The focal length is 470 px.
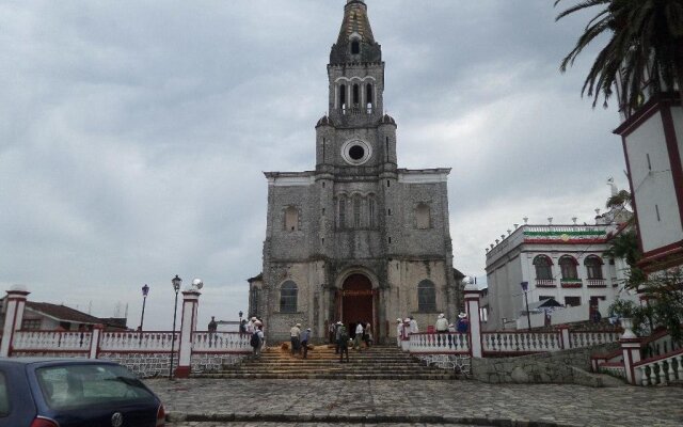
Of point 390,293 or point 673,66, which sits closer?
point 673,66

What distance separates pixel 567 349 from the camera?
639 inches

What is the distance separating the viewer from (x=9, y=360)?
452cm

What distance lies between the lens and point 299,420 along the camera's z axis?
8867 mm

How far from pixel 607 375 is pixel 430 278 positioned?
14.7 meters

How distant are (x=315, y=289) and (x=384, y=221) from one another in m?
6.03

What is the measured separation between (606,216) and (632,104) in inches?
947

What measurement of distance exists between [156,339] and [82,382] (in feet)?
49.2

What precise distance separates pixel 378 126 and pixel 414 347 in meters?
16.4

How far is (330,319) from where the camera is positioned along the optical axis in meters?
27.7

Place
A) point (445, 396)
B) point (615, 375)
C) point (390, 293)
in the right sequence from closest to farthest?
point (445, 396) < point (615, 375) < point (390, 293)

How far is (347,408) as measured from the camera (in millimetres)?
9742

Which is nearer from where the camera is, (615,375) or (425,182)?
(615,375)

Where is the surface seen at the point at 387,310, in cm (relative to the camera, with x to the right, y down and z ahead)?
(272, 565, 2759)

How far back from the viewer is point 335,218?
3014cm

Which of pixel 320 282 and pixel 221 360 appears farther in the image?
pixel 320 282

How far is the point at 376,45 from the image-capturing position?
114 ft

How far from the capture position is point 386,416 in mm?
8672

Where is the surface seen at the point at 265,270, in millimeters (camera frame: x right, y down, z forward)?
(-4713, 3527, 29141)

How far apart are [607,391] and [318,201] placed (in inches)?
803

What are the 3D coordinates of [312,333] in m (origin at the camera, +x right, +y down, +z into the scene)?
(-1.71, 7.00, 27.52)

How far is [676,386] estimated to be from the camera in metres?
11.8

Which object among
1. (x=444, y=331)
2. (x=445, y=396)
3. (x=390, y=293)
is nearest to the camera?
(x=445, y=396)
